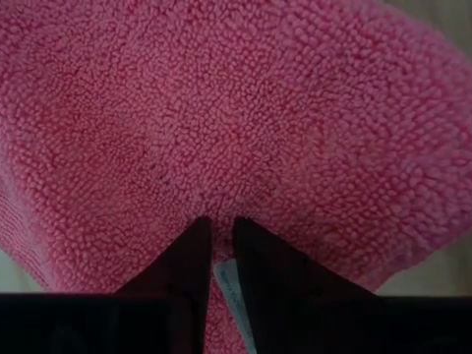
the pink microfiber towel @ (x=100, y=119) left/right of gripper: left
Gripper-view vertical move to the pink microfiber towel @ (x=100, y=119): up
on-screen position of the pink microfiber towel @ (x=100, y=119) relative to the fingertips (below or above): above
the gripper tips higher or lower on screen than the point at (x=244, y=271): higher
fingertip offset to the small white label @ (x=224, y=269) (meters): left by 0.002, down by 0.008 and back by 0.008
